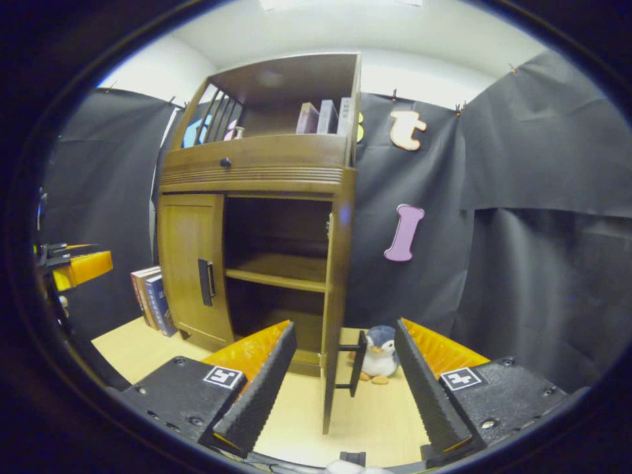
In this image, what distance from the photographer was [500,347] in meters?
0.381

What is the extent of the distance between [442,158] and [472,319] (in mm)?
860

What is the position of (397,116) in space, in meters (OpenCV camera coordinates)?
(0.383, -0.697, 0.831)

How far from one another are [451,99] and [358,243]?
3.707ft

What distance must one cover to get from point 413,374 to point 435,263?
0.920 meters

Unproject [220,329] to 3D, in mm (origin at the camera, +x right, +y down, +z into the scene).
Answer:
(-300, 310, 534)

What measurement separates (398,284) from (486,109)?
3.468 ft

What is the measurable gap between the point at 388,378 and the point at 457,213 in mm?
853

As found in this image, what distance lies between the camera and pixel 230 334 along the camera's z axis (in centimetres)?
52.8

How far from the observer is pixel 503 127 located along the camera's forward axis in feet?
1.460

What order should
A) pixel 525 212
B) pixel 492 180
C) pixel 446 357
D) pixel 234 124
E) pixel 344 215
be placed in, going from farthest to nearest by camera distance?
1. pixel 234 124
2. pixel 492 180
3. pixel 525 212
4. pixel 344 215
5. pixel 446 357

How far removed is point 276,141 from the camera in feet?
1.394

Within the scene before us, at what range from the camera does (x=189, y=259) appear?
1.688 ft

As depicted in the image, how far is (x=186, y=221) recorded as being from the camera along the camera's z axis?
497 millimetres

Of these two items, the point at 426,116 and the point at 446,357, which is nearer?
the point at 446,357

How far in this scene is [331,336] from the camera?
0.162 metres

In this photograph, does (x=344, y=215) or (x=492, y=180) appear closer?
(x=344, y=215)

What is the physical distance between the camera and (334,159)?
40.3cm

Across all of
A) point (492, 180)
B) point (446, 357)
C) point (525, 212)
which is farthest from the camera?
point (492, 180)

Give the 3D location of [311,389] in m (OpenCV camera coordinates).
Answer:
(-0.036, 0.495, 0.454)

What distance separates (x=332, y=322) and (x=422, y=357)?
88mm

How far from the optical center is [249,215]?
0.804 meters

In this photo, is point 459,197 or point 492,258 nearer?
point 492,258
